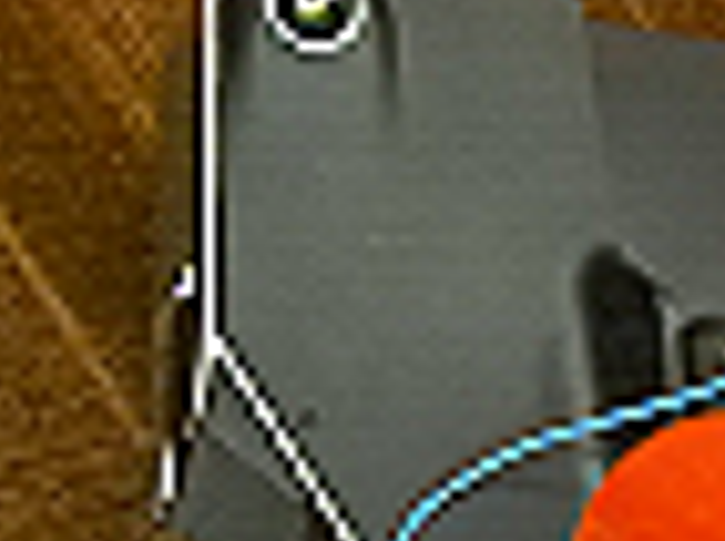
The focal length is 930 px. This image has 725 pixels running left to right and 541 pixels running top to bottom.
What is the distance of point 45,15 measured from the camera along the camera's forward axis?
2.594ft

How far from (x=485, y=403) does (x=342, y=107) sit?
171mm

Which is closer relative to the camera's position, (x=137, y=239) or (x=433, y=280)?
(x=433, y=280)

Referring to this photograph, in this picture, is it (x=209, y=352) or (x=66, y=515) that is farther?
(x=66, y=515)

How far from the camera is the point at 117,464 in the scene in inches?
28.04

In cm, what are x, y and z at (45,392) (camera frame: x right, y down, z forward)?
(-23.3, 9.3, 71.6)

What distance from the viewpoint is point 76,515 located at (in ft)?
2.29

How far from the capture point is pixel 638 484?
0.529 ft

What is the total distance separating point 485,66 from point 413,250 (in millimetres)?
124

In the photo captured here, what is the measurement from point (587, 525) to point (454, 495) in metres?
0.26

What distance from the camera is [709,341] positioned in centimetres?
46.6

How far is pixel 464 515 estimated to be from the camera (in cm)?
42.9

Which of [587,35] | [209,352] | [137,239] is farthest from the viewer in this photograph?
[137,239]

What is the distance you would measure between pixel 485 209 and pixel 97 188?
38.2cm

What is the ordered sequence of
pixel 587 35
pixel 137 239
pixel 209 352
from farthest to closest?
pixel 137 239 → pixel 587 35 → pixel 209 352

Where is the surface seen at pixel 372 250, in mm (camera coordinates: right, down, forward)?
(6, -10, 471)

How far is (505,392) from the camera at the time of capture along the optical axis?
1.497 ft

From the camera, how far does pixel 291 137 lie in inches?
19.02

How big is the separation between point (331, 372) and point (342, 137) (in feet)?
0.41

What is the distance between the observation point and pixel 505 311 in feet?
1.55

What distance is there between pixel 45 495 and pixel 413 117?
40.8 centimetres

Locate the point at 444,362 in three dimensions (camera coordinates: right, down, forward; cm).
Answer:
(4.1, 4.6, 45.6)
